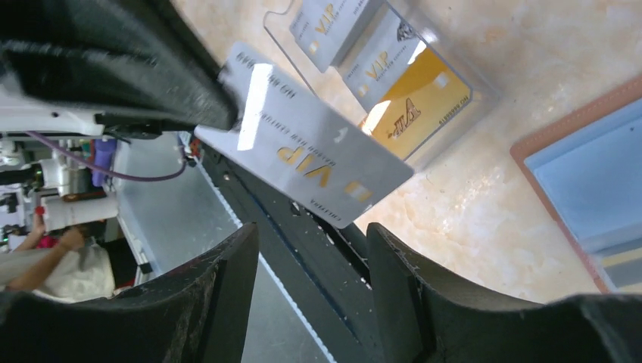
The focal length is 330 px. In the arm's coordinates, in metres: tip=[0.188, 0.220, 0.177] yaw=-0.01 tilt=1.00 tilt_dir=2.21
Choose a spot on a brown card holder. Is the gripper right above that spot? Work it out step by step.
Brown card holder: pixel (627, 94)
Where the gripper would land: (335, 222)
Gap right in the picture ≈ 0.101 m
Gap up in the picture ≈ 0.069 m
Picture right, in the arm's axes = (cos(yaw), sin(yaw)) = (cos(-0.01), sin(-0.01)) = (1.000, -0.010)
Picture up, in the arm's axes = (-sin(yaw), cos(yaw)) = (0.010, 1.000)
Move = gap right × picture right + gap up × picture up = 0.101 × (1.000, -0.010) + 0.069 × (0.010, 1.000) = (0.102, 0.068) m
Target = tip + move = (0.188, 0.220) + (0.102, 0.068) = (0.290, 0.288) m
Length of the move = √(0.102² + 0.068²) = 0.123 m
Lined up (within 0.02 m)? 0.123 ≥ 0.02, so no
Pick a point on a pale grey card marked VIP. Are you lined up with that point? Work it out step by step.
Pale grey card marked VIP: pixel (291, 124)
Where the gripper would land: (335, 222)
Gap right in the picture ≈ 0.002 m
Gap up in the picture ≈ 0.046 m
Picture right, in the arm's axes = (cos(yaw), sin(yaw)) = (cos(-0.01), sin(-0.01)) = (1.000, -0.010)
Picture up, in the arm's axes = (-sin(yaw), cos(yaw)) = (0.010, 1.000)
Move = gap right × picture right + gap up × picture up = 0.002 × (1.000, -0.010) + 0.046 × (0.010, 1.000) = (0.002, 0.046) m
Target = tip + move = (0.188, 0.220) + (0.002, 0.046) = (0.190, 0.266) m
Length of the move = √(0.002² + 0.046²) = 0.046 m
Lined up (within 0.02 m)? 0.046 ≥ 0.02, so no
